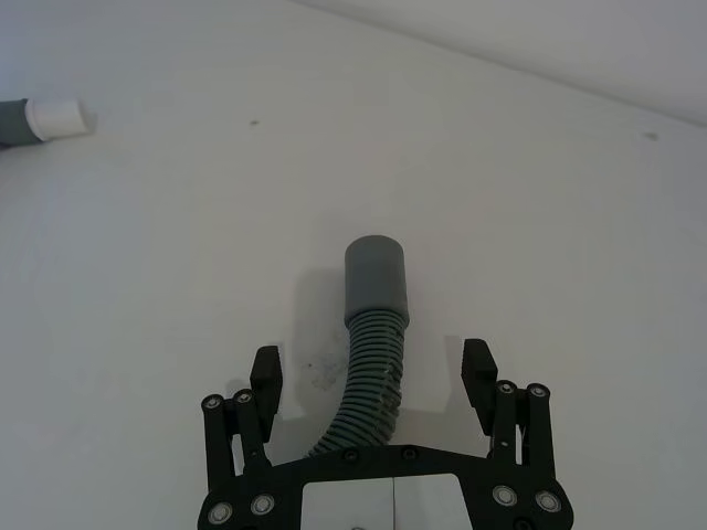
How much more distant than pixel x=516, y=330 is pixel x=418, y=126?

6.8 cm

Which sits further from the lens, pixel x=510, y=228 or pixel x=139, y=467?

pixel x=510, y=228

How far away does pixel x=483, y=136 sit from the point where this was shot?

26.9 cm

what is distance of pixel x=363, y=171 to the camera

24.5 cm

